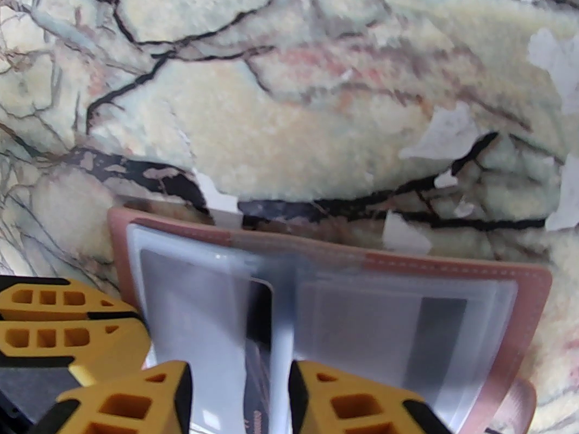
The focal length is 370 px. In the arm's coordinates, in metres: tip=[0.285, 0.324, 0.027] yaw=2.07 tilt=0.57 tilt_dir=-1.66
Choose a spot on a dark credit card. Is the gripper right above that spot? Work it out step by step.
Dark credit card: at (257, 320)
Spot straight below the gripper: (286, 310)
Error right in the image ≈ -0.009 m
Error up in the image ≈ -0.006 m
Image right, in the arm's axes = (cos(yaw), sin(yaw)) = (cos(2.07), sin(2.07)) = (-0.479, 0.878)
Image up, in the arm's axes = (-sin(yaw), cos(yaw)) = (-0.878, -0.479)
Move = error right * image right + error up * image up = -0.009 * (-0.479, 0.878) + (-0.006) * (-0.878, -0.479) = (0.010, -0.005) m
New position = tip + move = (0.285, 0.324) + (0.010, -0.005) = (0.295, 0.319) m
Distance to move = sqrt(0.010^2 + (-0.005)^2) = 0.011 m
Lined up (within 0.02 m)? 0.011 < 0.02, so yes
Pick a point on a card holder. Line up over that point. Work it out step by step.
Card holder: at (527, 290)
Spot straight below the gripper: (286, 310)
Error right in the image ≈ 0.076 m
Error up in the image ≈ 0.014 m
Image right, in the arm's axes = (cos(yaw), sin(yaw)) = (cos(2.07), sin(2.07)) = (-0.479, 0.878)
Image up, in the arm's axes = (-sin(yaw), cos(yaw)) = (-0.878, -0.479)
Move = error right * image right + error up * image up = 0.076 * (-0.479, 0.878) + 0.014 * (-0.878, -0.479) = (-0.049, 0.060) m
New position = tip + move = (0.285, 0.324) + (-0.049, 0.060) = (0.236, 0.384) m
Distance to move = sqrt((-0.049)^2 + 0.060^2) = 0.077 m
Lined up before moving (within 0.02 m)? 0.077 >= 0.02, so no
